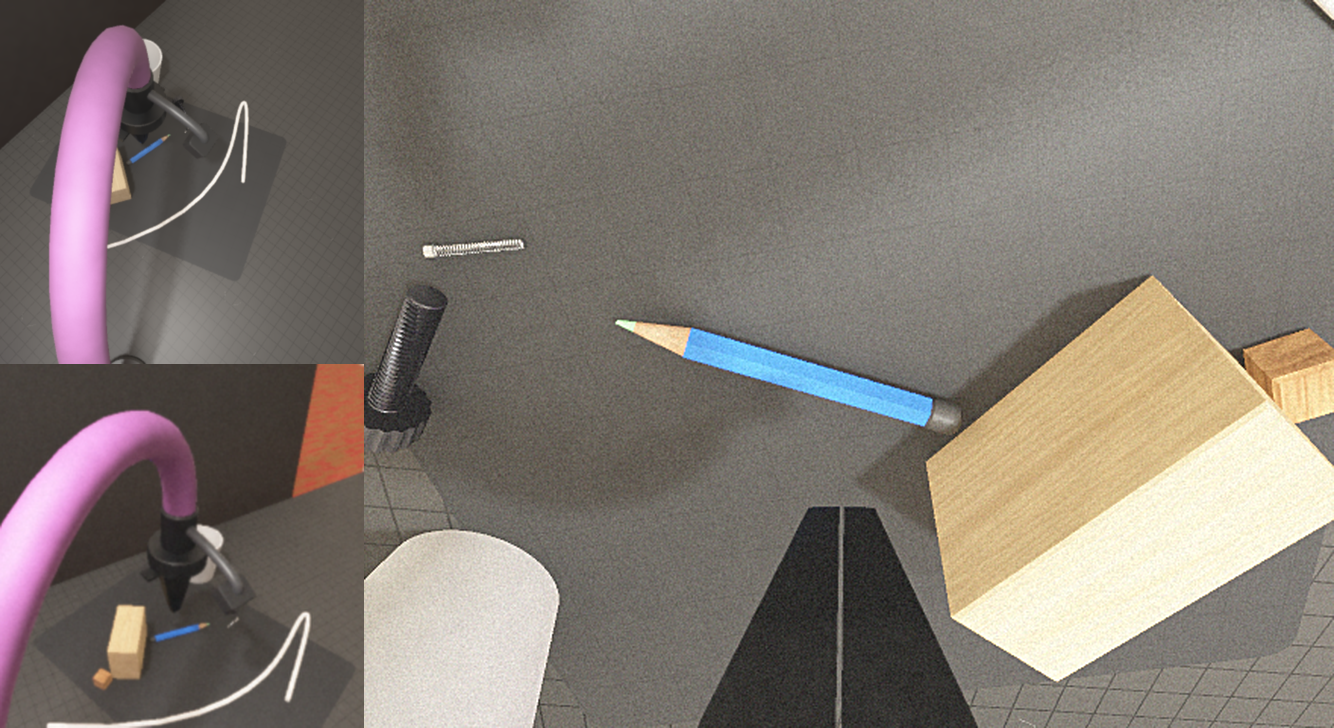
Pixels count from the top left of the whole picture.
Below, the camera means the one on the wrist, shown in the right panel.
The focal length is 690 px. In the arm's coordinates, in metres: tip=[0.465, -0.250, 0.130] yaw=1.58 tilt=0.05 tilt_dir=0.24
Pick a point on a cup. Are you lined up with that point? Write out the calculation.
Cup: at (456, 635)
Going straight down, the gripper lands at: (841, 349)
Gap right in the image ~ -0.118 m
Gap up in the image ~ -0.078 m
Image right, in the arm's axes = (cos(yaw), sin(yaw)) = (cos(1.58), sin(1.58)) = (-0.009, 1.000)
Image up, in the arm's axes = (-sin(yaw), cos(yaw)) = (-1.000, -0.009)
Move = gap right * image right + gap up * image up = -0.118 * (-0.009, 1.000) + (-0.078) * (-1.000, -0.009) = (0.079, -0.117) m
Target = tip + move = (0.465, -0.250) + (0.079, -0.117) = (0.544, -0.367) m
Distance to move = sqrt(0.079**2 + (-0.117)**2) = 0.141 m
Lined up (within 0.02 m)? 0.141 >= 0.02, so no
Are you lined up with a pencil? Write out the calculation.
Pencil: at (802, 375)
Going straight down, the gripper lands at: (841, 349)
Gap right in the image ~ -0.012 m
Gap up in the image ~ -0.004 m
Image right, in the arm's axes = (cos(yaw), sin(yaw)) = (cos(1.58), sin(1.58)) = (-0.009, 1.000)
Image up, in the arm's axes = (-sin(yaw), cos(yaw)) = (-1.000, -0.009)
Move = gap right * image right + gap up * image up = -0.012 * (-0.009, 1.000) + (-0.004) * (-1.000, -0.009) = (0.004, -0.012) m
Target = tip + move = (0.465, -0.250) + (0.004, -0.012) = (0.469, -0.262) m
Distance to move = sqrt(0.004**2 + (-0.012)**2) = 0.013 m
Lined up (within 0.02 m)? 0.013 < 0.02, so yes
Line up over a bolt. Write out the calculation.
Bolt: at (471, 247)
Going straight down, the gripper lands at: (841, 349)
Gap right in the image ~ -0.102 m
Gap up in the image ~ 0.033 m
Image right, in the arm's axes = (cos(yaw), sin(yaw)) = (cos(1.58), sin(1.58)) = (-0.009, 1.000)
Image up, in the arm's axes = (-sin(yaw), cos(yaw)) = (-1.000, -0.009)
Move = gap right * image right + gap up * image up = -0.102 * (-0.009, 1.000) + 0.033 * (-1.000, -0.009) = (-0.032, -0.102) m
Target = tip + move = (0.465, -0.250) + (-0.032, -0.102) = (0.433, -0.352) m
Distance to move = sqrt((-0.032)**2 + (-0.102)**2) = 0.107 m
Already lined up (within 0.02 m)? 0.107 >= 0.02, so no
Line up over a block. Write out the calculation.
Block: at (1118, 486)
Going straight down, the gripper lands at: (841, 349)
Gap right in the image ~ 0.065 m
Gap up in the image ~ -0.002 m
Image right, in the arm's axes = (cos(yaw), sin(yaw)) = (cos(1.58), sin(1.58)) = (-0.009, 1.000)
Image up, in the arm's axes = (-sin(yaw), cos(yaw)) = (-1.000, -0.009)
Move = gap right * image right + gap up * image up = 0.065 * (-0.009, 1.000) + (-0.002) * (-1.000, -0.009) = (0.001, 0.065) m
Target = tip + move = (0.465, -0.250) + (0.001, 0.065) = (0.466, -0.185) m
Distance to move = sqrt(0.001**2 + 0.065**2) = 0.065 m
Already lined up (within 0.02 m)? 0.065 >= 0.02, so no
